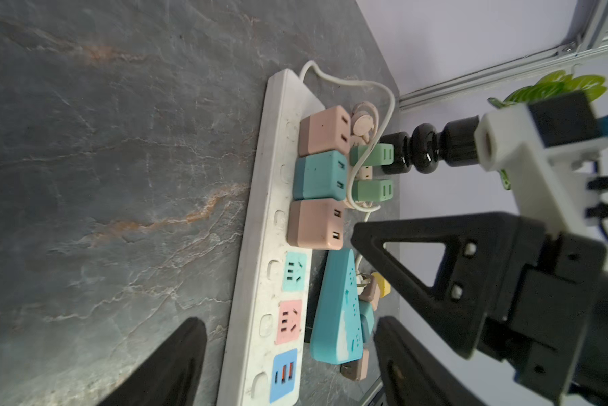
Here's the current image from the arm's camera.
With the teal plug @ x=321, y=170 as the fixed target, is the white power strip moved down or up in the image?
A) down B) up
B)
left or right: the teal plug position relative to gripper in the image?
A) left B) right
B)
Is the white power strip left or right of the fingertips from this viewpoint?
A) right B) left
B)
